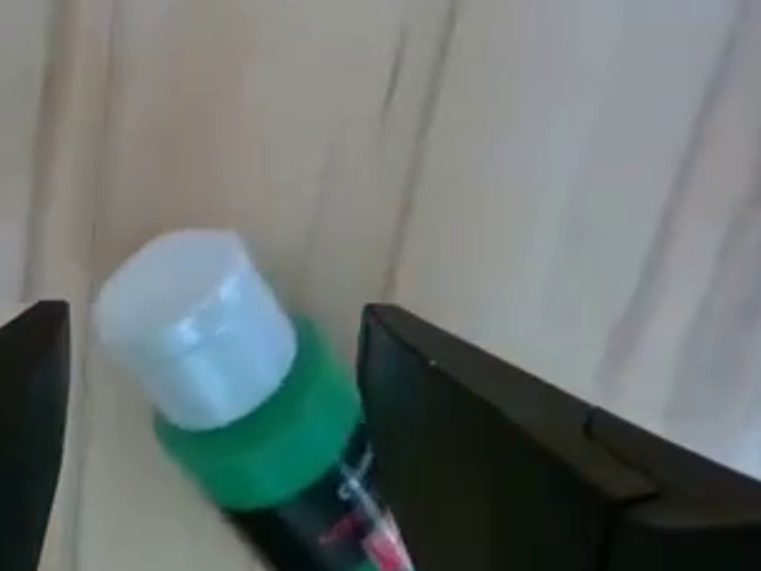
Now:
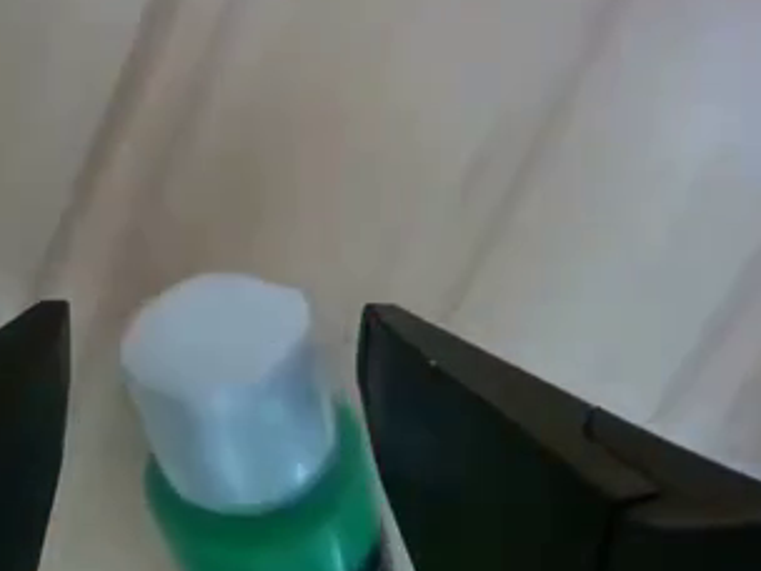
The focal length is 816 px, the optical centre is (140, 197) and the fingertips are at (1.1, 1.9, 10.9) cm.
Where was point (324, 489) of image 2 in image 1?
[296, 377]
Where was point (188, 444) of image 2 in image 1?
[175, 381]
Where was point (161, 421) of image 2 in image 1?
[150, 372]
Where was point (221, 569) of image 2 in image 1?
[231, 476]
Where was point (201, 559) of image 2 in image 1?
[213, 473]
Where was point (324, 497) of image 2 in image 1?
[297, 383]
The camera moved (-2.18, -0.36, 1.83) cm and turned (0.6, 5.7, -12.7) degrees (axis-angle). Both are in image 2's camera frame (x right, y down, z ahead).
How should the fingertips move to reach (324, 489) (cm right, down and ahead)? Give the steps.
Same point in image 1: (296, 377)
Lens distortion: small
Corrected for the turn = (296, 377) rotated by (-0.6, -5.7, 12.7) degrees = (170, 405)
Disparity in x = 170 - 324 = -154 px
Pixels from centre = 170 - 140 = 30 px
Depth = (focal length × move right - pixels from centre × move ahead) / disparity = (816 × (-2.18) - 30 × 1.83) / (-154) = (-1778.88 - 54.9) / (-154) = -1833.78 / (-154) = 11.9 cm
Right of the camera = (x - centre x) × depth / focal length = (324 - 140) × 11.9 / 816 = 2.7 cm
Down from the camera = (y - centre y) × depth / focal length = (489 - 197) × 11.9 / 816 = 4.3 cm
Offset = (right, down, depth) - fingertips = (2.7, 4.3, 11.9) - (1.1, 1.9, 10.9) = (1.6, 2.4, 1.0) cm
Between the fingers? no
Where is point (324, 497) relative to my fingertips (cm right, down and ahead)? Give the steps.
Same point in image 1: (297, 383)
Lens distortion: small
Corrected for the turn = (297, 383) rotated by (-0.6, -5.7, 12.7) degrees = (170, 411)
Disparity in x = 170 - 324 = -154 px
Pixels from centre = 170 - 140 = 30 px
Depth = (focal length × move right - pixels from centre × move ahead) / disparity = (816 × (-2.18) - 30 × 1.83) / (-154) = (-1778.88 - 54.9) / (-154) = -1833.78 / (-154) = 11.9 cm
Right of the camera = (x - centre x) × depth / focal length = (324 - 140) × 11.9 / 816 = 2.7 cm
Down from the camera = (y - centre y) × depth / focal length = (497 - 197) × 11.9 / 816 = 4.4 cm
Offset = (right, down, depth) - fingertips = (2.7, 4.4, 11.9) - (1.1, 1.9, 10.9) = (1.6, 2.5, 1.0) cm
Between the fingers? no
